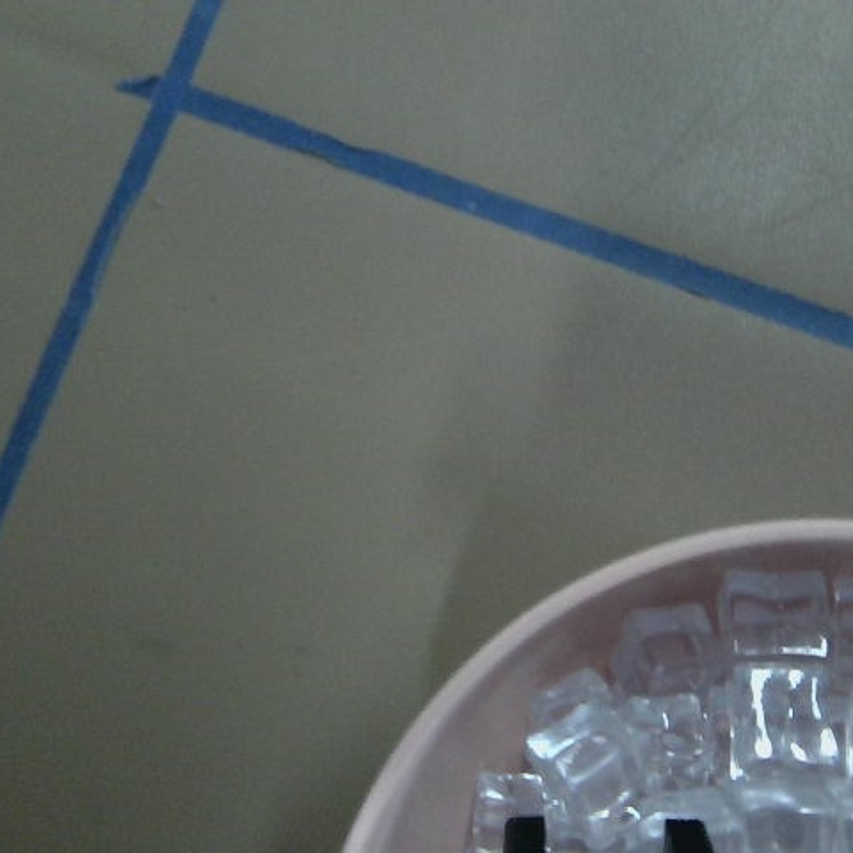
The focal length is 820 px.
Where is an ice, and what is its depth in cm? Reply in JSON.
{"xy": [772, 612], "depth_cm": 19.6}
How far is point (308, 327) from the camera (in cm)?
27.3
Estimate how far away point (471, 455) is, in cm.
26.5
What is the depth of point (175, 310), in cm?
27.7
